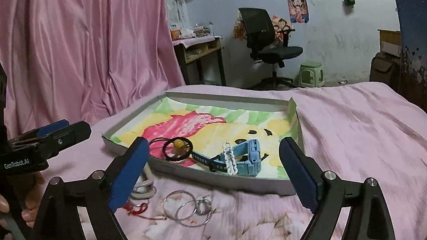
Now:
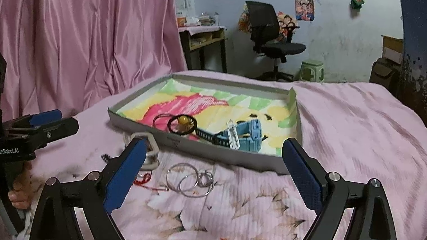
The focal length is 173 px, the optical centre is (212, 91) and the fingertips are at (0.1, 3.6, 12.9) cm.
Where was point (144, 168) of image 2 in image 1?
[140, 197]
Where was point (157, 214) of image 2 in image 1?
out of view
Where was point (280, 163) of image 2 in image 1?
[283, 184]
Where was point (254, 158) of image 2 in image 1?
[254, 182]
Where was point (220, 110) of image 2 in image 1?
[217, 128]
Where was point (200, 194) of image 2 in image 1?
[198, 223]
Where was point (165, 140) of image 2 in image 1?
[161, 167]
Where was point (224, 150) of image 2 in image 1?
[222, 176]
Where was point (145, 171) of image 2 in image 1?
[141, 200]
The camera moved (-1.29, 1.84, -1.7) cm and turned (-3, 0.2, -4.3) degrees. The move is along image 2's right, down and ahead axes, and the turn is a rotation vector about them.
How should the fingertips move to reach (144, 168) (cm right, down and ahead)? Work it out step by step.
Same point in image 1: (140, 197)
Lens distortion: too large to triangulate
Estimated depth ≈ 20.9 cm
Right of the camera ≈ -9.5 cm
Down from the camera ≈ 10.7 cm
From the fingertips = (right, down, depth) - fingertips = (-9.5, 10.7, 20.9) - (0.1, 3.6, 12.9) = (-9.6, 7.1, 8.0) cm
If I closed now, would that point be between the fingertips? no
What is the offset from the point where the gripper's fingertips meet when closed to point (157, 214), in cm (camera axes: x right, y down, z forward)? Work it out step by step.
Same point in image 1: out of view, so can't triangulate
Estimated depth ≈ 14.4 cm
Right of the camera ≈ -6.0 cm
Down from the camera ≈ 13.3 cm
From the fingertips = (right, down, depth) - fingertips = (-6.0, 13.3, 14.4) - (0.1, 3.6, 12.9) = (-6.1, 9.7, 1.5) cm
If I closed now, would that point be between the fingertips? no
